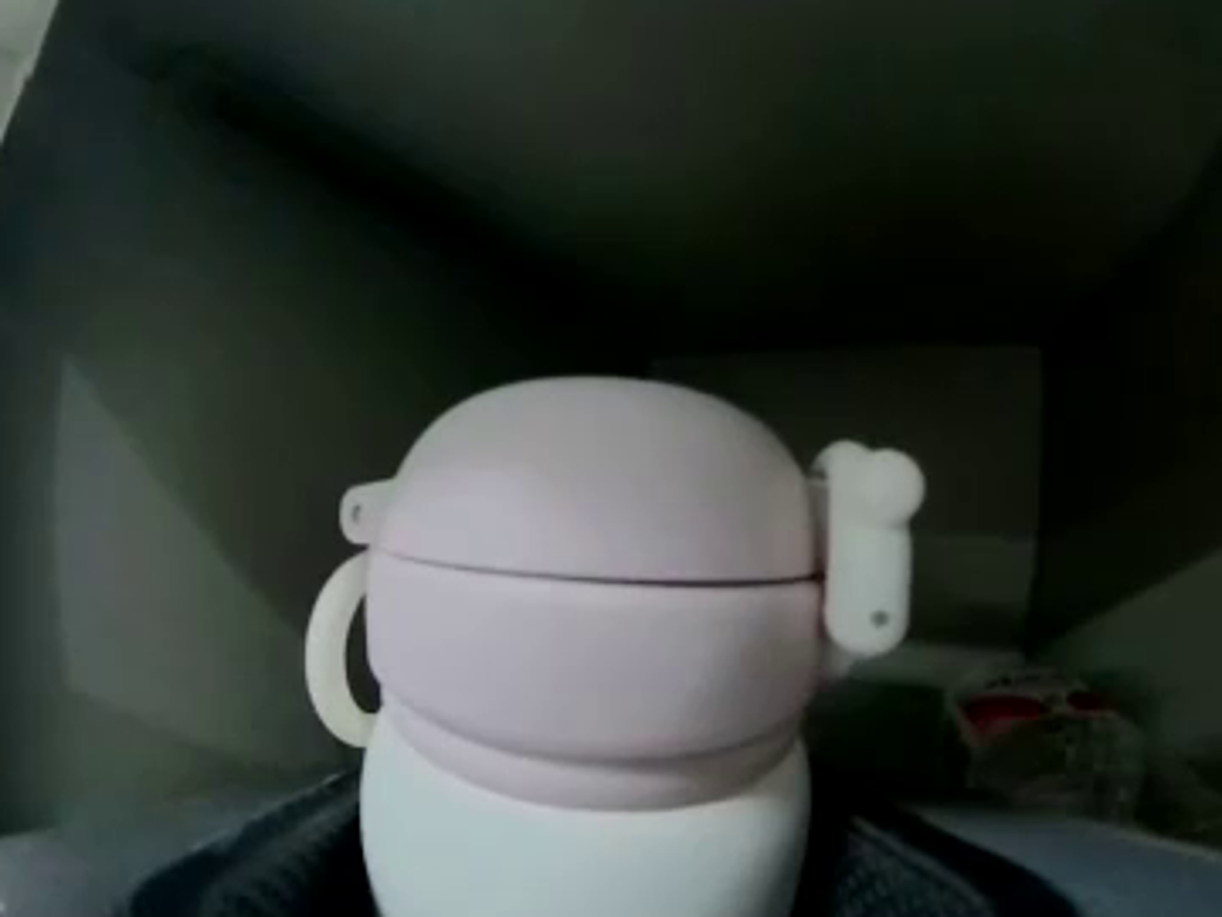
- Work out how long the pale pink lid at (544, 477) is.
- 5.4 centimetres
